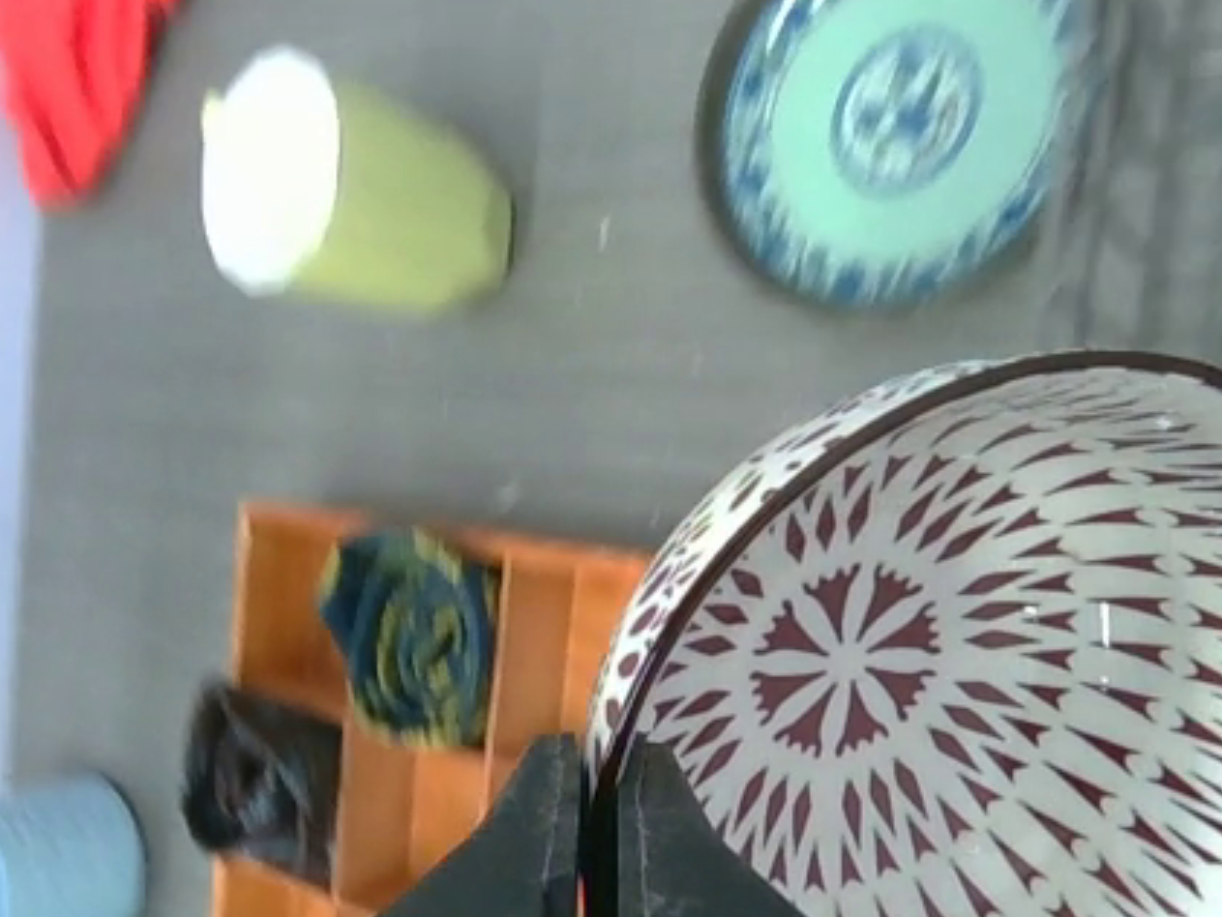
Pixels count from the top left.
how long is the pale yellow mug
12.2 centimetres.
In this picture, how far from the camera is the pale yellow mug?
41.7 centimetres.
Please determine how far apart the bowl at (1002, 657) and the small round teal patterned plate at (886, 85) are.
29.4 centimetres.
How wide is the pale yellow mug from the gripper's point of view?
8.0 centimetres.
